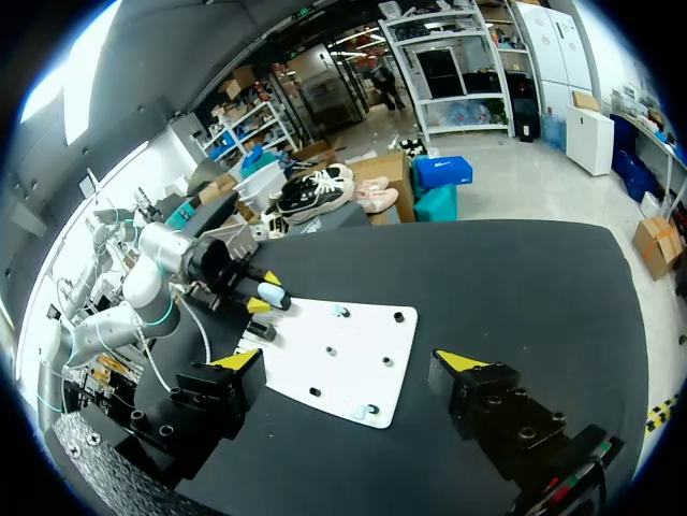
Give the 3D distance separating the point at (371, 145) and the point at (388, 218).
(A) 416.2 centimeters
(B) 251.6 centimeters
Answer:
(B) 251.6 centimeters
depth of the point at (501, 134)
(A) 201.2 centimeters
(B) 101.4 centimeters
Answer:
(A) 201.2 centimeters
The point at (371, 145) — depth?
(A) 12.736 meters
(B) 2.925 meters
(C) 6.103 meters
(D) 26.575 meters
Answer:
(B) 2.925 meters
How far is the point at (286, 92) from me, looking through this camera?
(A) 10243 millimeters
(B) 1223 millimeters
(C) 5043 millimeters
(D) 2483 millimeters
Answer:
(D) 2483 millimeters
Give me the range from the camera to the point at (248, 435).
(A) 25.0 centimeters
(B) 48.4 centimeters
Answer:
(A) 25.0 centimeters
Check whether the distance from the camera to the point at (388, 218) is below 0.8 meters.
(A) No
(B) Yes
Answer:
(A) No
